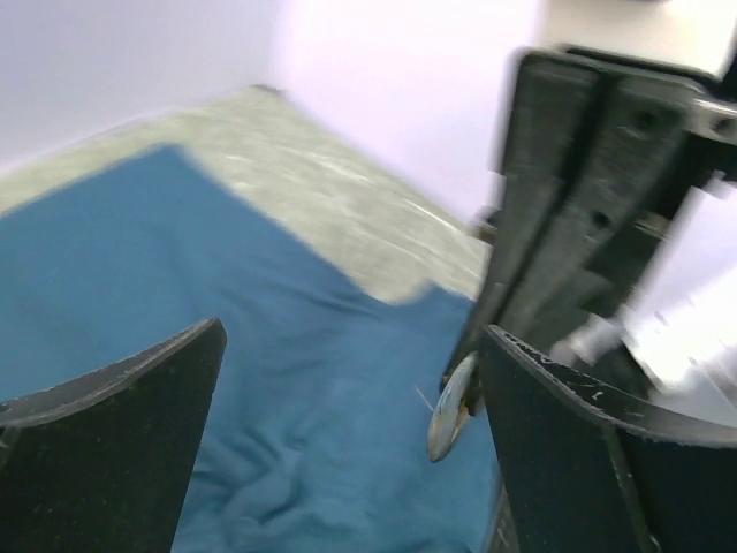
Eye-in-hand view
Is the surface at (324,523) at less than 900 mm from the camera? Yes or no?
yes
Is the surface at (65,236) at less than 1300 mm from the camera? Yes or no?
yes
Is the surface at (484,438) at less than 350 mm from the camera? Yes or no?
no
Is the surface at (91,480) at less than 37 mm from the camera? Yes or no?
no
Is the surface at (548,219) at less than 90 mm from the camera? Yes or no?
no
